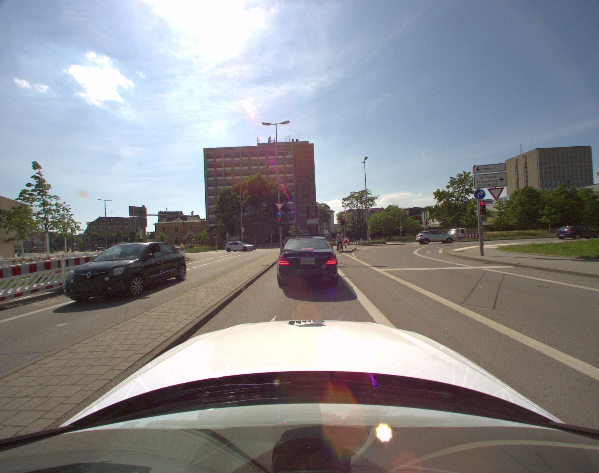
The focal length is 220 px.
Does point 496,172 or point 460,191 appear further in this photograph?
point 460,191

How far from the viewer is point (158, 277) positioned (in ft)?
23.9

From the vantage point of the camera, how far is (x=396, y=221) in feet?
158

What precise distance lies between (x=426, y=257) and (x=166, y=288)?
14.4 m

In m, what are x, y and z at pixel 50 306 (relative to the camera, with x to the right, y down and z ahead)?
(-6.68, 1.85, 5.91)

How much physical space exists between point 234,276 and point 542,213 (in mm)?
59503

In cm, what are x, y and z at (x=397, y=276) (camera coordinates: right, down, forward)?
(343, 147, 818)

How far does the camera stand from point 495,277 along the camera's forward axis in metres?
7.64

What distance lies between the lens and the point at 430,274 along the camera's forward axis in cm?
844

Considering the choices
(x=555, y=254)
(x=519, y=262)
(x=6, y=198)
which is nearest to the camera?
(x=519, y=262)

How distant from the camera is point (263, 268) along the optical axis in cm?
1024

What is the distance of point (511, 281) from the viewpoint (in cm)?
680

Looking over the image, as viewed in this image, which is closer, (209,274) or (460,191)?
(209,274)

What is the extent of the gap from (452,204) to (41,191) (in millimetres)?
63629

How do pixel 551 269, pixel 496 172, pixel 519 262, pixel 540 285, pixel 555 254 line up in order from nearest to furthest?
pixel 540 285 < pixel 551 269 < pixel 519 262 < pixel 555 254 < pixel 496 172

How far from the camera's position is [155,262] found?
725 cm

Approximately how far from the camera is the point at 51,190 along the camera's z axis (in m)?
11.9

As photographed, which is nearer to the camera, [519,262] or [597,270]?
[597,270]

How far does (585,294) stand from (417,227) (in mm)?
53233

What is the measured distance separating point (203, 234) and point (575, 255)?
241ft

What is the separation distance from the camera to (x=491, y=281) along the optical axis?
698 cm

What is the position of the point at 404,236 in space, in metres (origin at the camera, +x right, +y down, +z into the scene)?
(23.78, 0.36, 52.77)

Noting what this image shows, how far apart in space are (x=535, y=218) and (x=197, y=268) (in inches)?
2801
